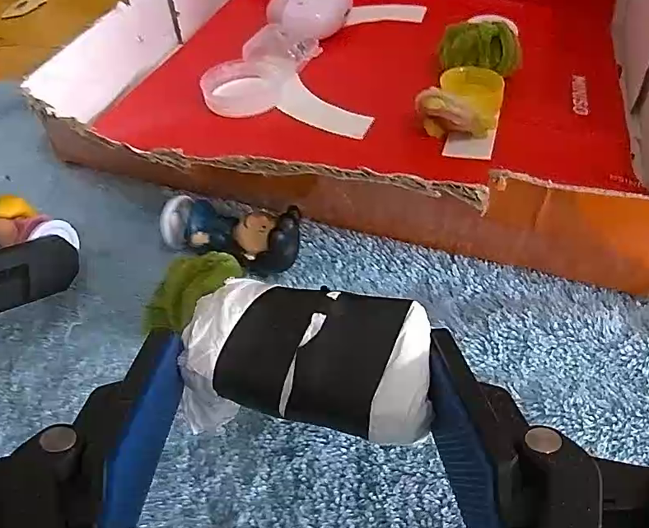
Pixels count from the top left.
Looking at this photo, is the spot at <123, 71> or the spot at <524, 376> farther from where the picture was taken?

The spot at <123, 71>.

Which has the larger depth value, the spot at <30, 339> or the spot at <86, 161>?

The spot at <86, 161>.

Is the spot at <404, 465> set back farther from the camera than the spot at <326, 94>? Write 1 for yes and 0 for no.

0

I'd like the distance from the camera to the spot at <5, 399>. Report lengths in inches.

6.2 in.

